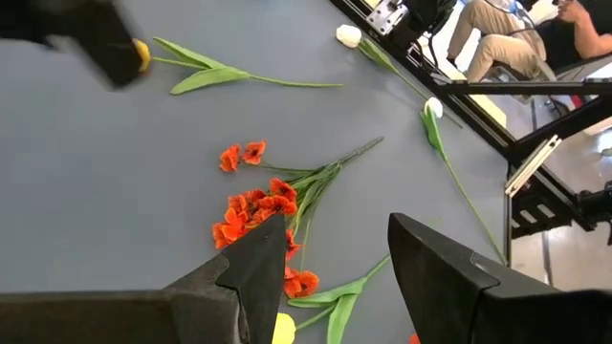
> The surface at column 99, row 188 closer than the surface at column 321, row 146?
Yes.
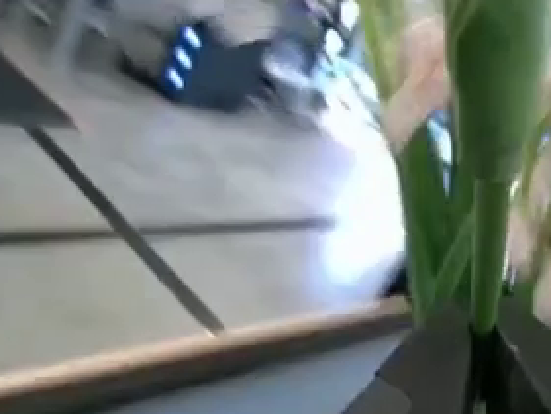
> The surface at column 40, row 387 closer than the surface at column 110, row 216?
Yes.
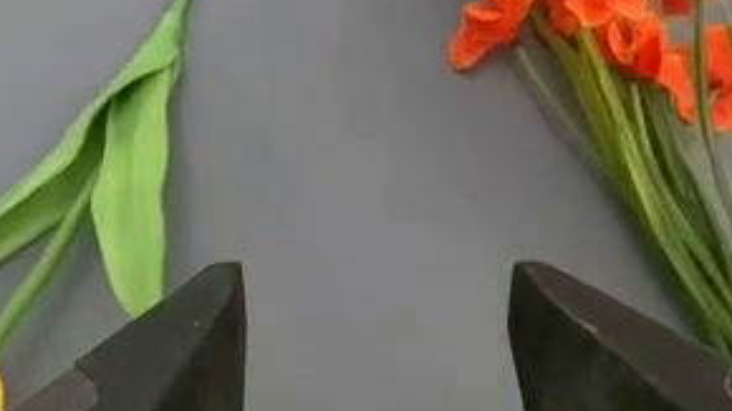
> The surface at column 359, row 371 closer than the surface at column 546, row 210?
Yes.
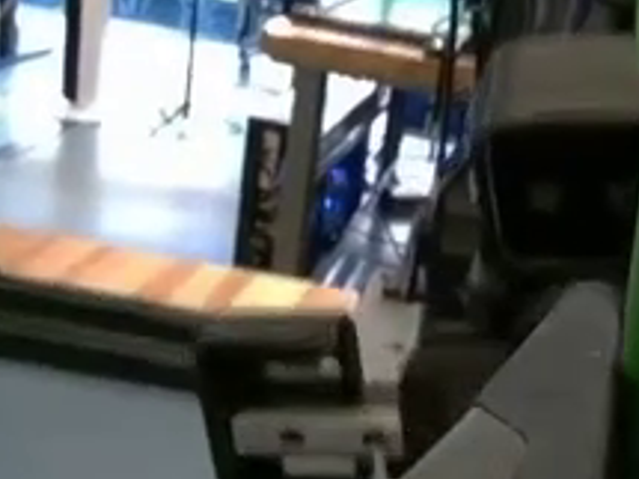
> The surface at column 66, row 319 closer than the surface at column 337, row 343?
No.
